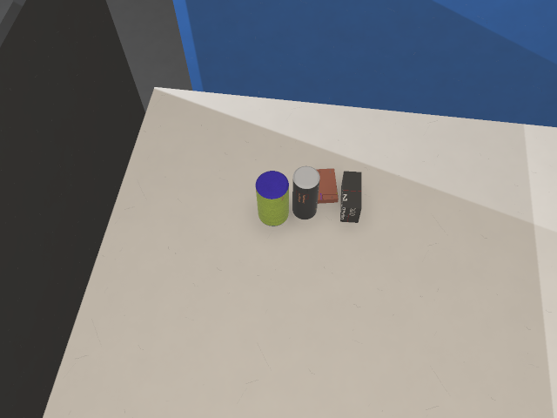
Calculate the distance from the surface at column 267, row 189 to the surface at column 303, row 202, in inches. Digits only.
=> 3.3
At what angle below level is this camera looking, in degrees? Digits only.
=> 60
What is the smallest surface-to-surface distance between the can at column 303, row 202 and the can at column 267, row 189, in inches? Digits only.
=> 0.3
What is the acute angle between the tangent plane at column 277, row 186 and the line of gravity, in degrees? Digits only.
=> 90
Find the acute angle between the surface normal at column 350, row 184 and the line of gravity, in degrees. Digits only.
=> 0
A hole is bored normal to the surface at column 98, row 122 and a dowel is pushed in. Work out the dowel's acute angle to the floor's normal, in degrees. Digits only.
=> 90
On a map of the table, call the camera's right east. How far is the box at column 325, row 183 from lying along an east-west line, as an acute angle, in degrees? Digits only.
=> 87
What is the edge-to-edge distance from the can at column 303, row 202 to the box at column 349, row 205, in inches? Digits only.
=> 2.0
